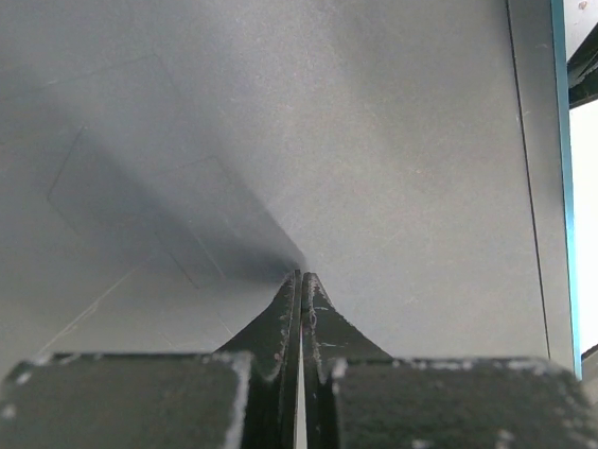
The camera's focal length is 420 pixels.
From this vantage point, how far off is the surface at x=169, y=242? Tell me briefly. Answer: In this image, the depth of the surface at x=169, y=242 is roughly 13.8 centimetres.
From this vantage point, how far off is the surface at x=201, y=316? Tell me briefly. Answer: In this image, the depth of the surface at x=201, y=316 is roughly 15.3 centimetres.
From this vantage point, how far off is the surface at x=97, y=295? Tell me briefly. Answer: In this image, the depth of the surface at x=97, y=295 is roughly 13.8 centimetres.
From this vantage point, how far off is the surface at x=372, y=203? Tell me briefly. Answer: In this image, the depth of the surface at x=372, y=203 is roughly 15.3 centimetres.
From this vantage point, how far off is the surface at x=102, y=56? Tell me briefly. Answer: In this image, the depth of the surface at x=102, y=56 is roughly 11.1 centimetres.
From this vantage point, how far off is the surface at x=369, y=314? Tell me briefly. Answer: In this image, the depth of the surface at x=369, y=314 is roughly 17.7 centimetres.
